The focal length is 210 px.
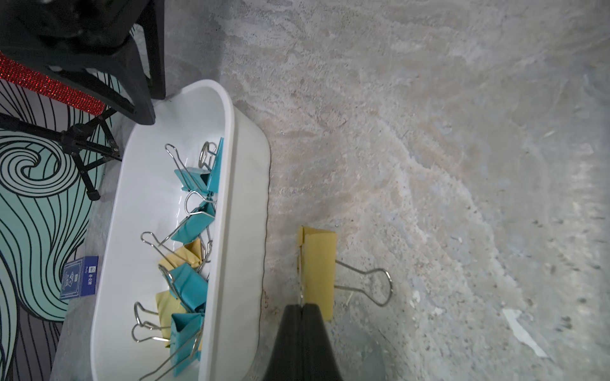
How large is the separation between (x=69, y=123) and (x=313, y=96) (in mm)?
530

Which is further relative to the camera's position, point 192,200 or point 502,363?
point 192,200

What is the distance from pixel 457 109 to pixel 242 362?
0.215m

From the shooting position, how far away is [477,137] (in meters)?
0.131

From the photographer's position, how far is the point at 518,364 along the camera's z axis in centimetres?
10.8

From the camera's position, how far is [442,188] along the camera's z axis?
0.136 metres

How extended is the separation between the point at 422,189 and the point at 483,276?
0.183ft

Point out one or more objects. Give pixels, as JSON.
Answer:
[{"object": "yellow clip", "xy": [318, 263]}]

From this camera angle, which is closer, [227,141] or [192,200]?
[227,141]

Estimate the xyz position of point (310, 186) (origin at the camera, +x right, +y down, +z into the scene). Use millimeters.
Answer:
(8, -6, 184)

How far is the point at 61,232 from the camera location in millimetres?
423

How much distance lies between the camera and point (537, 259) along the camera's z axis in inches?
4.36

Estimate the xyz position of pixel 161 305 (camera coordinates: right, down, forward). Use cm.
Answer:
(-15.3, 11.5, 23.5)

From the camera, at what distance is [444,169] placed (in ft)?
0.450

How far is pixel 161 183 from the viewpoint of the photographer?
251mm

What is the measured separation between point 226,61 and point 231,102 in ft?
0.538

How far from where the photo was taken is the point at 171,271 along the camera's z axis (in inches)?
8.86

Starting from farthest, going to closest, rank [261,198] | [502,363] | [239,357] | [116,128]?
[116,128] > [261,198] > [239,357] > [502,363]
